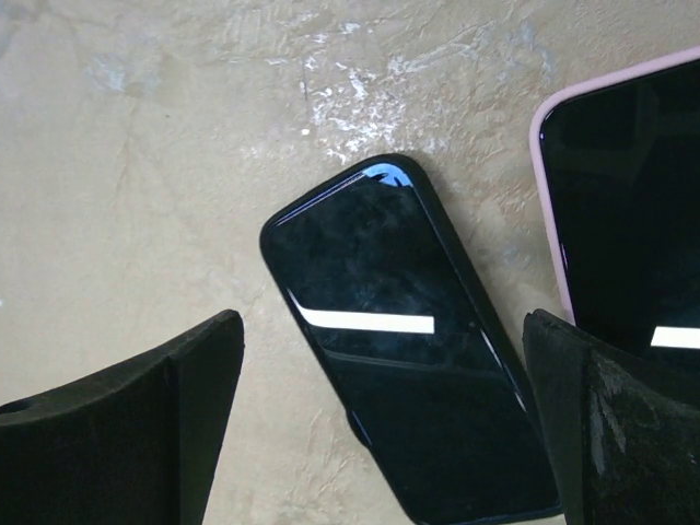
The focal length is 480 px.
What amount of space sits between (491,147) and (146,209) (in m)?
0.164

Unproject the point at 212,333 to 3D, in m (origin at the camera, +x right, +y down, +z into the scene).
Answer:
(-0.035, 0.018, 0.125)

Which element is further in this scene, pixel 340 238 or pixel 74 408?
pixel 340 238

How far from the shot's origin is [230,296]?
8.92 inches

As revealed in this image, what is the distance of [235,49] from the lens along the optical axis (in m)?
0.188

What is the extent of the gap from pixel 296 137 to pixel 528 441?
14.4 cm

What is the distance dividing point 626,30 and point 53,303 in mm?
311

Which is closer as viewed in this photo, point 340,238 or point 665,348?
point 665,348

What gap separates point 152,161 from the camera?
8.78 inches

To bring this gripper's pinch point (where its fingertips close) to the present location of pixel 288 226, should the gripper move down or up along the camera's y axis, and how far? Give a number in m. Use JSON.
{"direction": "up", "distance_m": 0.031}

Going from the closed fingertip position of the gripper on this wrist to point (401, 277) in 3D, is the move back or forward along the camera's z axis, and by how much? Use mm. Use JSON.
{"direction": "forward", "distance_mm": 22}

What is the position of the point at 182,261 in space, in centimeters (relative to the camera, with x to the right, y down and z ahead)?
(-8.0, 0.0, 23.4)

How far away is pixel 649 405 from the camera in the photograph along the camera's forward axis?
7.4 cm

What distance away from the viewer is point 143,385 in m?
0.092

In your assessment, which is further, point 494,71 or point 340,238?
point 340,238

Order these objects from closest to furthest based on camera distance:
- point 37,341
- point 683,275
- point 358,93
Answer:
point 683,275 → point 358,93 → point 37,341

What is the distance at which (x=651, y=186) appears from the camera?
12.8 cm

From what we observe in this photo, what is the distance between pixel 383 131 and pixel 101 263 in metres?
0.174

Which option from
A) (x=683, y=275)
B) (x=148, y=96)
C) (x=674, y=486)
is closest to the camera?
(x=674, y=486)

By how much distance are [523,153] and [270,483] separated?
0.688ft

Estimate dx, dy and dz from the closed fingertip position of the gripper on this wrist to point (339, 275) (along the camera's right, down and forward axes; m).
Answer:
(-0.014, -0.013, 0.033)

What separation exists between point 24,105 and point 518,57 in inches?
9.41

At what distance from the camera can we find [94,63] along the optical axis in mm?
221

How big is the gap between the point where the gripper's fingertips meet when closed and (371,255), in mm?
32

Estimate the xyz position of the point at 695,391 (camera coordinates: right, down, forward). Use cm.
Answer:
(6.1, 2.3, 7.8)

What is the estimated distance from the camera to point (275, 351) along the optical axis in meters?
0.225

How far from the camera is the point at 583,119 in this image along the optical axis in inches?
5.16
